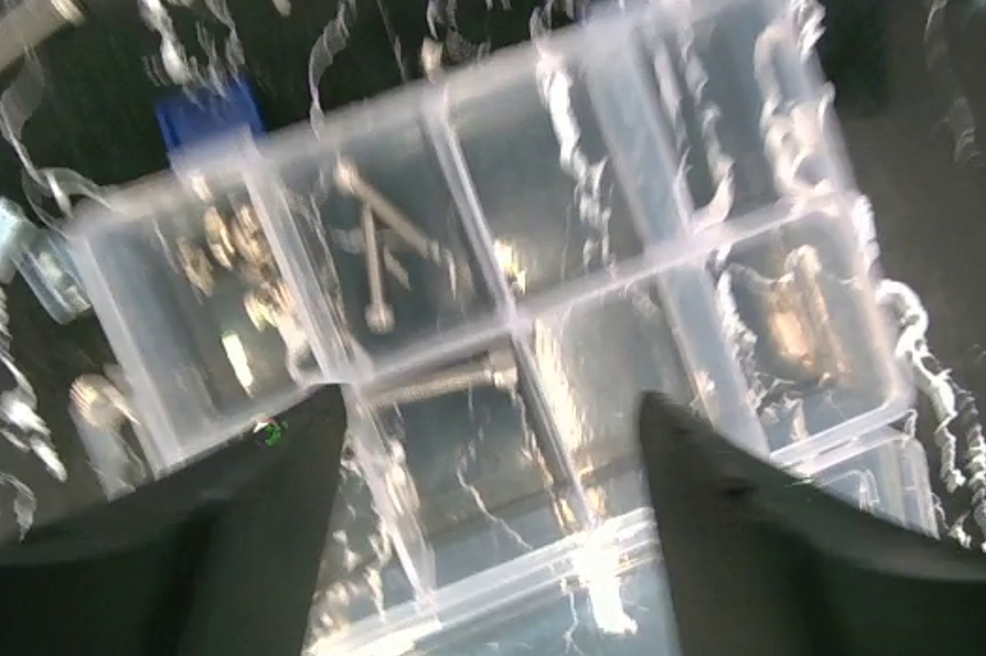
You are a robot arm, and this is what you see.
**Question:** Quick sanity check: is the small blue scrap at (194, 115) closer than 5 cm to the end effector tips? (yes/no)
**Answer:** No.

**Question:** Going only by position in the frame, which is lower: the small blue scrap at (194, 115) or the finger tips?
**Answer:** The finger tips.

